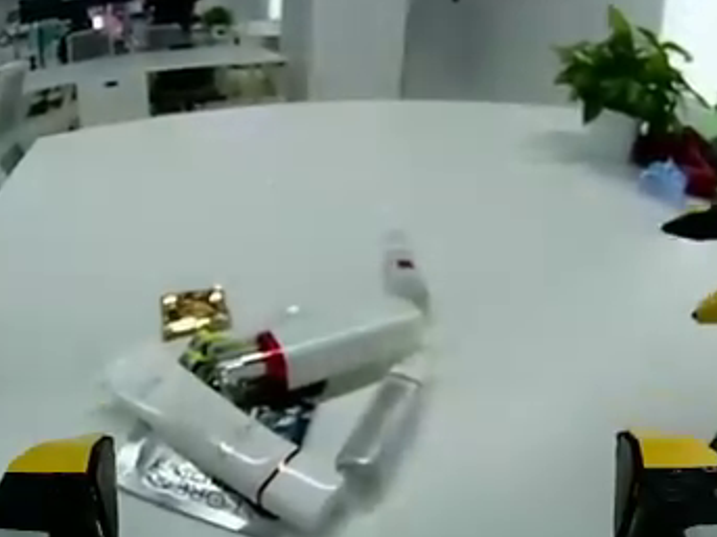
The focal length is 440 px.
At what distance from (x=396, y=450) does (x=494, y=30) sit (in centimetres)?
311.3

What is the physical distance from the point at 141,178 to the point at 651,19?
253.5 cm

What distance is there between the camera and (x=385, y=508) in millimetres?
242

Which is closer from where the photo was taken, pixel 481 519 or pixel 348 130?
pixel 481 519

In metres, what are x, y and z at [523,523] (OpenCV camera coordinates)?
(0.103, 0.161, 0.231)

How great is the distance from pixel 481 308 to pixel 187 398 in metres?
0.284

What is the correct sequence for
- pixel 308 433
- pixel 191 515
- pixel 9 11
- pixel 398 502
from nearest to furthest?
pixel 191 515
pixel 398 502
pixel 308 433
pixel 9 11

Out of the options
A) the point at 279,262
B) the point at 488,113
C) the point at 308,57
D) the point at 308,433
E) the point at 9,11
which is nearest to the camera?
the point at 308,433

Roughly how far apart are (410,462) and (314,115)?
93.0 cm

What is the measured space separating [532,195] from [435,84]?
2.963m

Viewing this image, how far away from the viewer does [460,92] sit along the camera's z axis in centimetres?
311.5

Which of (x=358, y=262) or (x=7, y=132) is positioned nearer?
(x=358, y=262)

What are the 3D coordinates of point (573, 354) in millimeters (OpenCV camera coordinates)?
(198, 80, 369)

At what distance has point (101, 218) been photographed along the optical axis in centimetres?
53.0

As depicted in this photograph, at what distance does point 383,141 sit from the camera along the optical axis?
34.58 inches

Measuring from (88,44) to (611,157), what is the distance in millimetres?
3948

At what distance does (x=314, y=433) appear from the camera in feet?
0.947

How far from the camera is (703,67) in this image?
1576 mm

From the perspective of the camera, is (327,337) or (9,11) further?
(9,11)

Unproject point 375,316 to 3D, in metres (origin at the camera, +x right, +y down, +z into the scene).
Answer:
(0.013, 0.038, 0.346)

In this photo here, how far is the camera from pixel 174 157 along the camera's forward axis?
73.7cm

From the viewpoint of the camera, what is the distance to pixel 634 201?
0.730 m

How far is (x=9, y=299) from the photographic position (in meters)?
0.364
